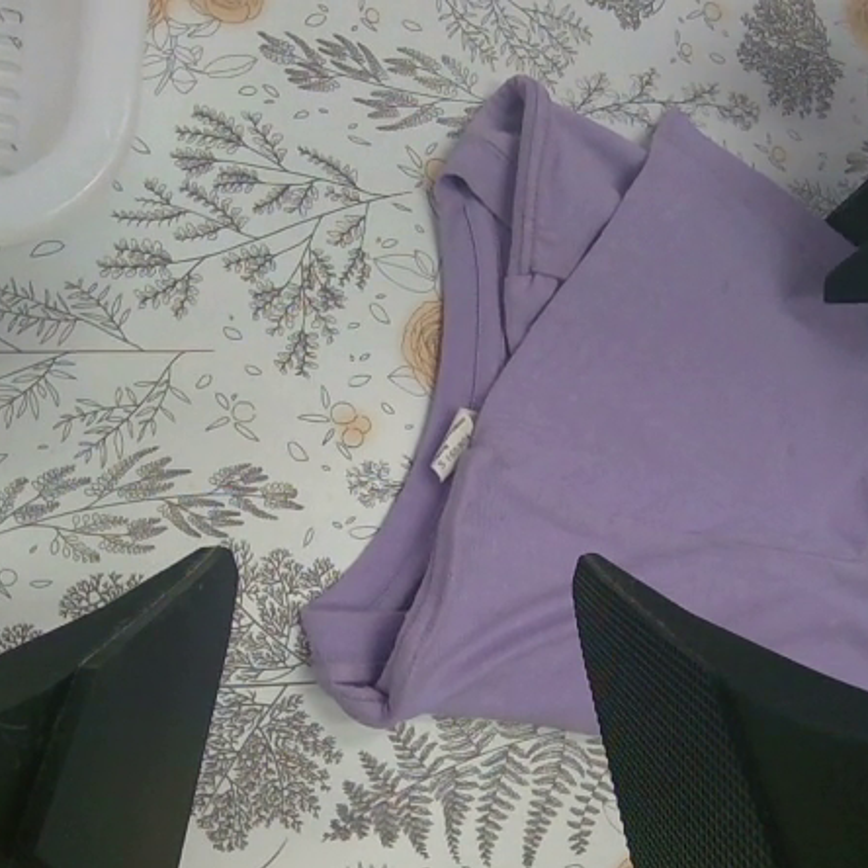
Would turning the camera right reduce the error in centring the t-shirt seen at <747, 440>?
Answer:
Yes.
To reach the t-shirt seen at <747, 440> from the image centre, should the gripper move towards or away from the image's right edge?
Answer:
Towards.
